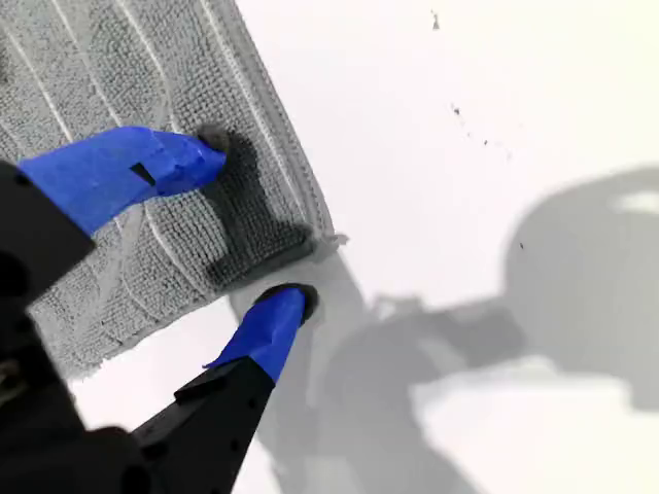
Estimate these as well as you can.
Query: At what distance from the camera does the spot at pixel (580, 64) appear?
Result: about 4.3 inches
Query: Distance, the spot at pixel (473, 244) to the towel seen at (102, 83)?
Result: about 5.6 inches
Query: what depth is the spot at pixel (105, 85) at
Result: about 6.7 inches
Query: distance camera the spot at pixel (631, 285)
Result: about 4.5 inches
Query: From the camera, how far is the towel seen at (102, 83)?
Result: about 6.7 inches
